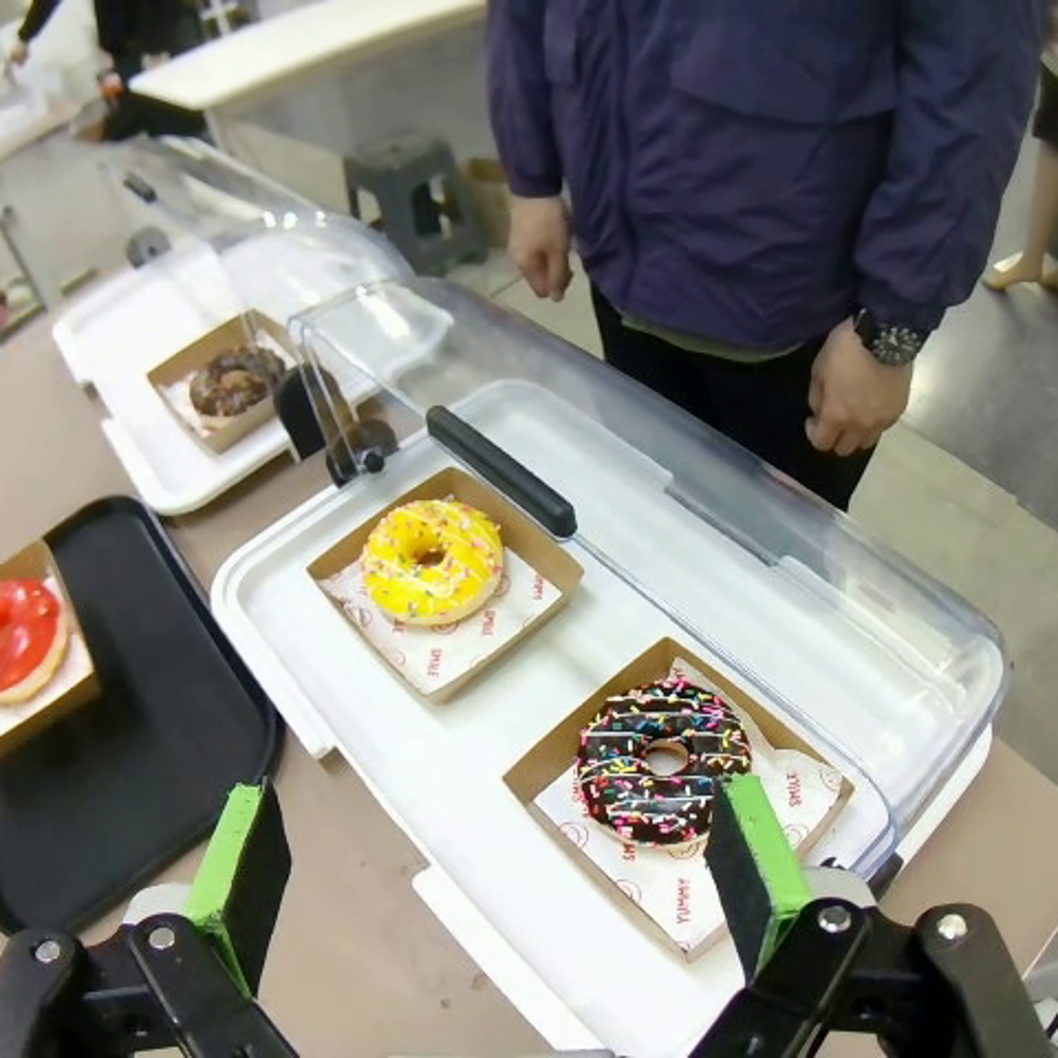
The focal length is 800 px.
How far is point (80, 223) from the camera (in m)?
2.349
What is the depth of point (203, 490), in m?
0.599
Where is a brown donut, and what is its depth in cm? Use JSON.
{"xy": [241, 375], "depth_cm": 68.1}
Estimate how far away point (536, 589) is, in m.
0.524
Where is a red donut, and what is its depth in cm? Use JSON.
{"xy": [14, 633], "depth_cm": 46.4}
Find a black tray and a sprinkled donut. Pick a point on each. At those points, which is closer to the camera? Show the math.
Black tray: at (73, 816), depth ≈ 46.1 cm
Sprinkled donut: at (646, 805), depth ≈ 39.1 cm
Comparison: 39.1 < 46.1
Answer: sprinkled donut
